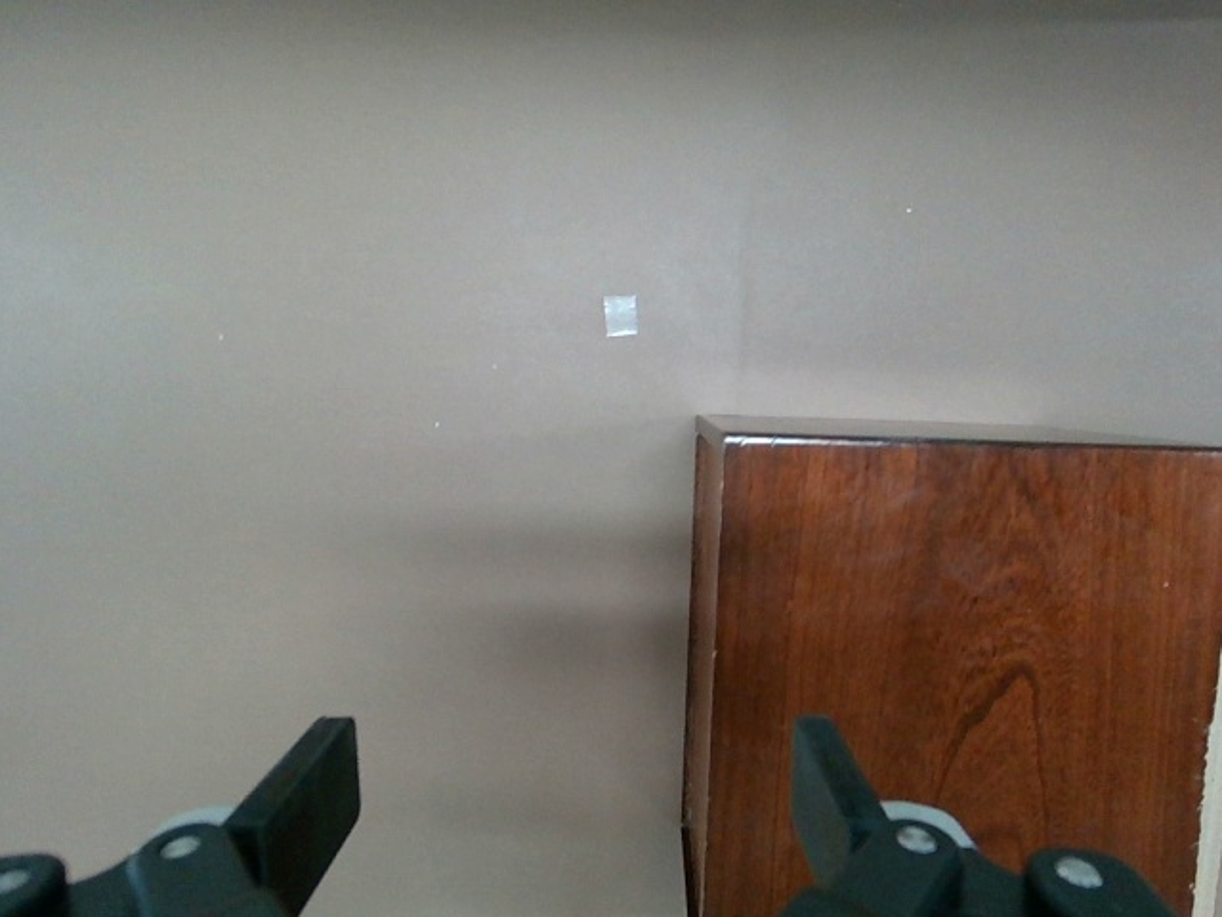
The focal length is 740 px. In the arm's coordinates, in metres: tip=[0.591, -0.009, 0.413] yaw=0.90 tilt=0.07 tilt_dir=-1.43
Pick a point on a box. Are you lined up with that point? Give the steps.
Box: pixel (955, 650)
Going straight down, the gripper lands at: (628, 473)
Offset right in the picture ≈ 0.171 m
Offset up in the picture ≈ -0.062 m
Picture right, in the arm's axes = (cos(yaw), sin(yaw)) = (cos(0.90), sin(0.90)) = (0.622, 0.783)
Picture up, in the arm's axes = (-sin(yaw), cos(yaw)) = (-0.783, 0.622)
Move = offset right × picture right + offset up × picture up = 0.171 × (0.622, 0.783) + (-0.062) × (-0.783, 0.622) = (0.155, 0.095) m
Goal = tip + move = (0.591, -0.009) + (0.155, 0.095) = (0.746, 0.086) m
Distance to move = √(0.155² + 0.095²) = 0.182 m
Lined up (within 0.02 m)? 0.182 ≥ 0.02, so no
